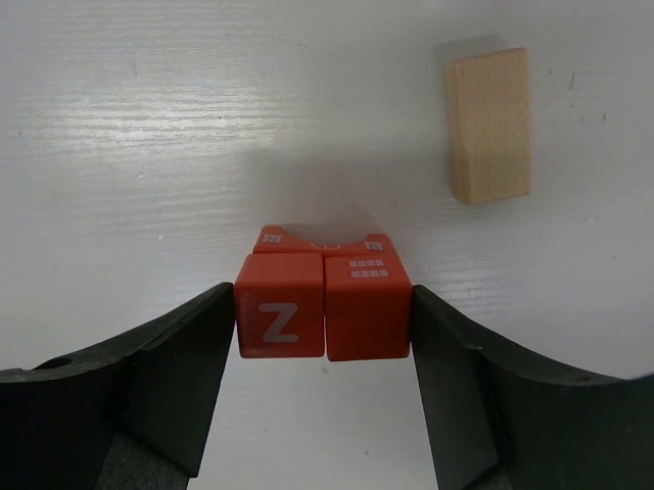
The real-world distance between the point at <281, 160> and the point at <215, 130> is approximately 1.2 inches.
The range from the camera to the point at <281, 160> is 7.0 inches.
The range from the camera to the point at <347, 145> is 6.9 inches.
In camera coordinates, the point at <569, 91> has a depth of 6.8 inches.
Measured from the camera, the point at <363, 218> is 7.4 inches away.
